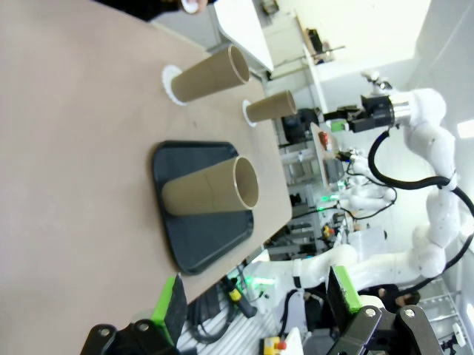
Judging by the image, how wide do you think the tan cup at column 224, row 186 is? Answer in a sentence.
I'd say 7.0 centimetres.
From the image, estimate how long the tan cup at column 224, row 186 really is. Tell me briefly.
Probably 16.8 centimetres.
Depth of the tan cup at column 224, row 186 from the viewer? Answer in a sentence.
Its depth is about 39.2 centimetres.
